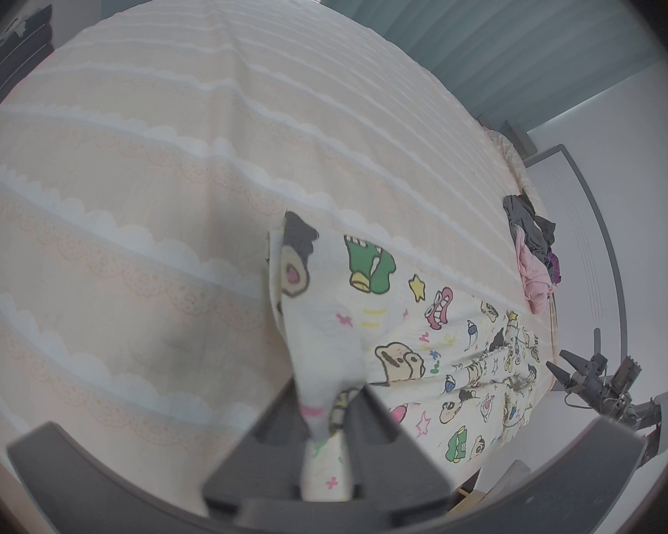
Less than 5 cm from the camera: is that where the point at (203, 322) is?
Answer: nope
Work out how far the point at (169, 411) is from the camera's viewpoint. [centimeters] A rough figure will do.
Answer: Maybe 7 cm.
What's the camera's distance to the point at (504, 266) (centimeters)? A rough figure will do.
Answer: Looks like 34 cm.
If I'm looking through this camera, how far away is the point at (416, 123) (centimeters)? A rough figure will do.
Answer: The depth is 30 cm.
